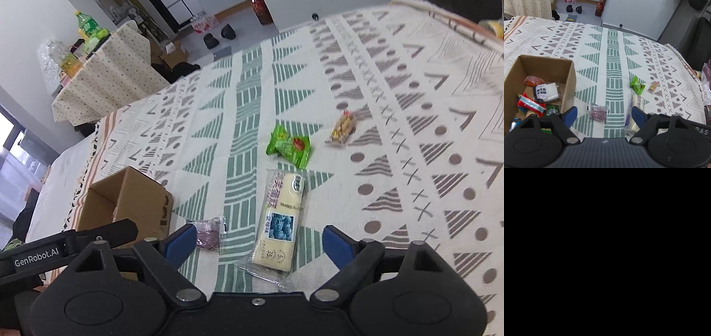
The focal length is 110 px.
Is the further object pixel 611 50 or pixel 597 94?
pixel 611 50

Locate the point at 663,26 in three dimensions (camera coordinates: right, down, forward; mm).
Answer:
(866, -869, 1365)

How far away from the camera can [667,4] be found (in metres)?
1.052

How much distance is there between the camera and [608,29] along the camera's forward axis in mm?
567

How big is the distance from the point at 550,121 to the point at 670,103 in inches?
16.52

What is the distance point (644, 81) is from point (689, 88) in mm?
268

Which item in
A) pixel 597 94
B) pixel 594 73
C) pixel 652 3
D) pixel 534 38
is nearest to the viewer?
pixel 597 94

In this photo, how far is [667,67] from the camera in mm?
493

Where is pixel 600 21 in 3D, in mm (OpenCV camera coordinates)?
(-108, -1011, 1569)

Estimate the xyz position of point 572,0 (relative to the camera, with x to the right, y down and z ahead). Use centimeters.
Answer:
(-75.6, -179.4, 178.8)

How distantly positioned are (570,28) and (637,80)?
0.419 metres

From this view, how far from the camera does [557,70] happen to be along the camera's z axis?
9.76 inches

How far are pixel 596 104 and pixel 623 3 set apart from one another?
4.690 ft

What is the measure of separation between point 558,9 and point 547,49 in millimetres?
1860

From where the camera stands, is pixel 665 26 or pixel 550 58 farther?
pixel 665 26

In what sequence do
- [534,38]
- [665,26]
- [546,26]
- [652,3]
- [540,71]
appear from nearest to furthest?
1. [540,71]
2. [534,38]
3. [546,26]
4. [652,3]
5. [665,26]

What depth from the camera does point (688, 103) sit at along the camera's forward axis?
391mm

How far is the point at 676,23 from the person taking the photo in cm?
111.4

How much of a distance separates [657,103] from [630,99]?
11.2cm

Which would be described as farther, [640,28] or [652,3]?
[640,28]

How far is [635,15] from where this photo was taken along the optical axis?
1.283 meters

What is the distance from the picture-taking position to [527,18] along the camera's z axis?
0.463 m

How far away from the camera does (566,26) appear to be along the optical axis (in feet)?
1.641
